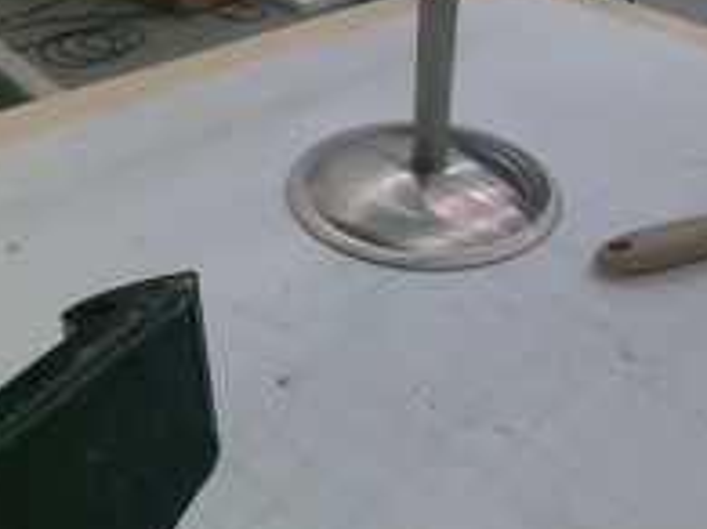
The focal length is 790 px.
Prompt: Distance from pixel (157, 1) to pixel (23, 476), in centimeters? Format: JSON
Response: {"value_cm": 246.5}

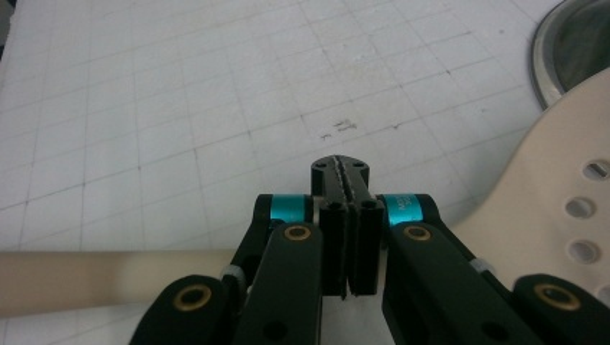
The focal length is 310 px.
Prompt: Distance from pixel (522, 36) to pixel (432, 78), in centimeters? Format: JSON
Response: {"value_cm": 5.3}

